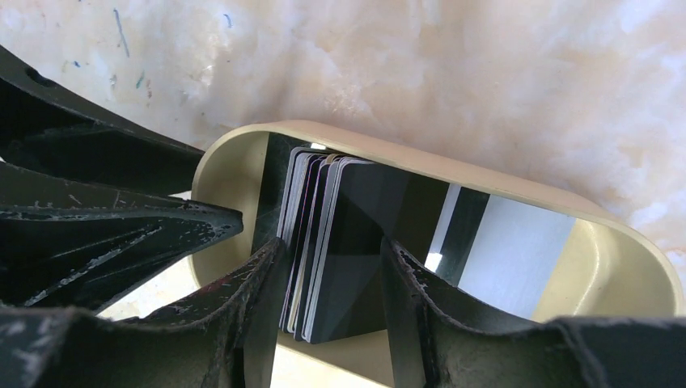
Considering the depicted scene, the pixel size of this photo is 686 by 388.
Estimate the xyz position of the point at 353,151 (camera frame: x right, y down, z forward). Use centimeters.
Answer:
(0.4, -1.7, 13.0)

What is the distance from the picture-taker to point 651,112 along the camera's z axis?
0.451 ft

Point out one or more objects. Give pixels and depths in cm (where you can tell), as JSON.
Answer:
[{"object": "beige tray", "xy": [364, 141]}, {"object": "credit cards", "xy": [347, 267], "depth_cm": 14.9}]

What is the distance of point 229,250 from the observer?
0.181 m

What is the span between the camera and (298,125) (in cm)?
15.3

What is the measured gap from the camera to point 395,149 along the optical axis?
149 mm

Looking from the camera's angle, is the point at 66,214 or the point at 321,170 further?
the point at 321,170

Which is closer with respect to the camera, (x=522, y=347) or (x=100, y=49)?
(x=522, y=347)

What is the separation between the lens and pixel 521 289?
6.56 inches

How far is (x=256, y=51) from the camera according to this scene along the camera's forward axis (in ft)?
0.566

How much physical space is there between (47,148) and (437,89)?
159 mm

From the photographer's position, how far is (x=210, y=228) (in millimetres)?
145

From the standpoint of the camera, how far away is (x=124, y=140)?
5.56 inches

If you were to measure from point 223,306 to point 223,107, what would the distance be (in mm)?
135

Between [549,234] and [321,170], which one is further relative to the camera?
[549,234]

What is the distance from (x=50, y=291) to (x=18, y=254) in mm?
17

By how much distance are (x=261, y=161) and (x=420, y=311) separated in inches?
4.58

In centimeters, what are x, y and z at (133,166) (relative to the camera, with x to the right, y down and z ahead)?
(-9.2, -1.3, 15.2)
